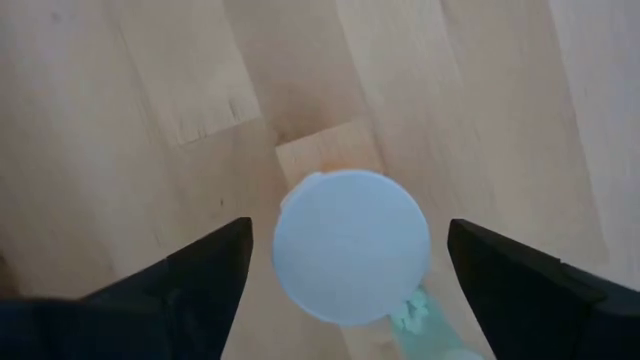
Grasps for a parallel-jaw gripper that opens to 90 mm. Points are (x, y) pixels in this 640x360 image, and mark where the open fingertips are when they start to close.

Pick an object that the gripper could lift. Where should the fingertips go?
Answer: [[254, 253], [427, 193]]

